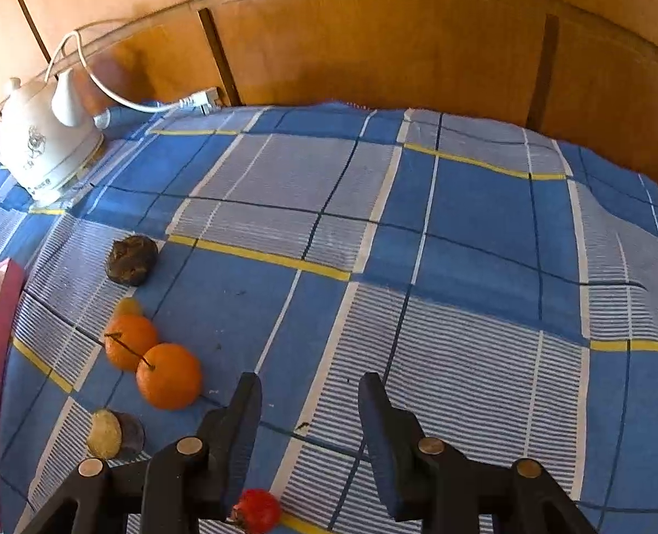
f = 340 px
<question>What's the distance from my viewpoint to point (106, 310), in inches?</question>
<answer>9.2</answer>
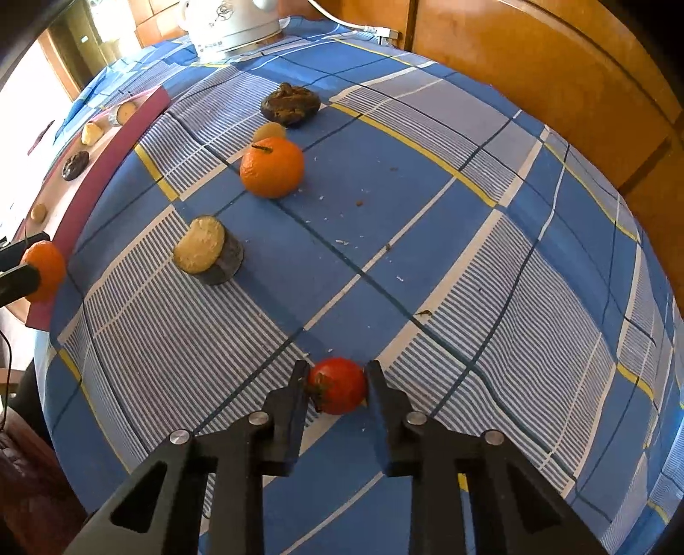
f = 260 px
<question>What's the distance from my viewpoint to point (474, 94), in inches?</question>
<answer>8.1</answer>
